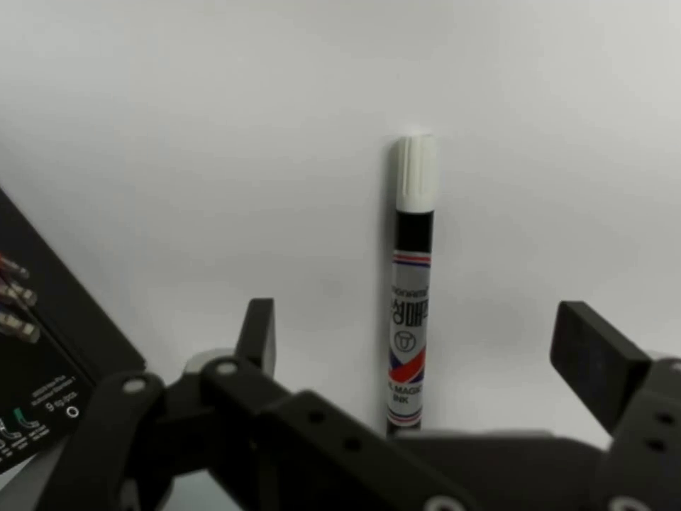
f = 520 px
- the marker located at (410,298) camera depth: 21.1 centimetres.
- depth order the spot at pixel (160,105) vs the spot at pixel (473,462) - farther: The spot at pixel (160,105).
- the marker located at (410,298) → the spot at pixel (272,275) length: 6.0 centimetres.
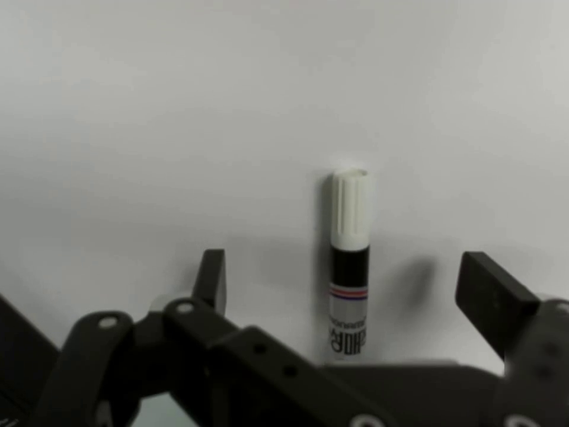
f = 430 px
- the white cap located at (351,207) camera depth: 16.1 centimetres.
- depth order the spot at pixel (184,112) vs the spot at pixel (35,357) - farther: The spot at pixel (35,357).
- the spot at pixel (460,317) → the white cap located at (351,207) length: 7.6 centimetres.
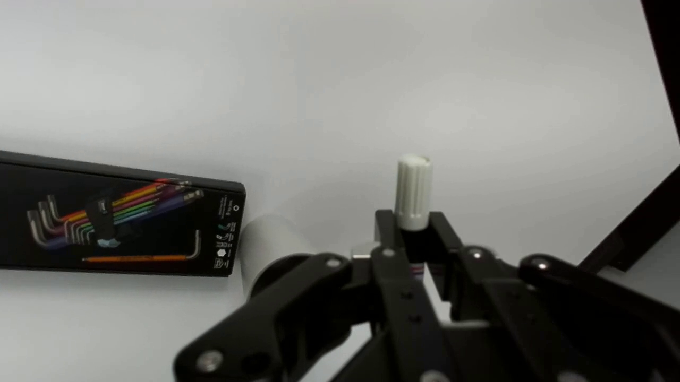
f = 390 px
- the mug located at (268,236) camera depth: 39.0 centimetres.
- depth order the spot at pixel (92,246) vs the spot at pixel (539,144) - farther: The spot at pixel (539,144).
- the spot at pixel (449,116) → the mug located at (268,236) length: 27.2 centimetres.
